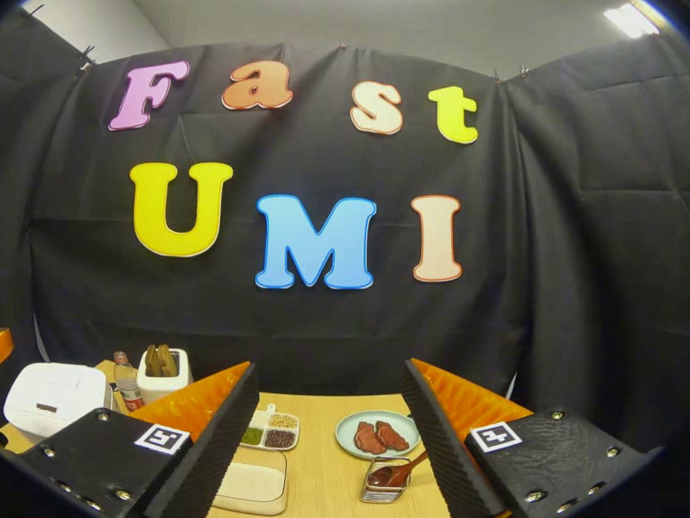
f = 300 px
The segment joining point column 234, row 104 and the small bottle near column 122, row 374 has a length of 91 centimeters.
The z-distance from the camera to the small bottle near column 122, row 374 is 45 centimeters.
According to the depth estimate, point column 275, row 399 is 71 centimeters from the camera.
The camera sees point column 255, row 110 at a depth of 76 centimeters.
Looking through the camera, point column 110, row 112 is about 63 centimeters away.
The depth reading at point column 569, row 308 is 70 centimeters.
